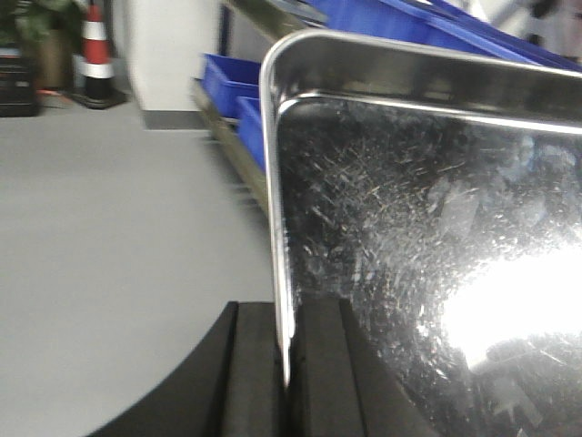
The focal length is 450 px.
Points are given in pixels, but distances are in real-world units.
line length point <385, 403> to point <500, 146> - 8 in
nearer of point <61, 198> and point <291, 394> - Point <291, 394>
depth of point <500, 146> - 10 in
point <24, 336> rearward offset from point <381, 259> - 46 in
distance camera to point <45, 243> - 62 in
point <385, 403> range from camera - 3 in
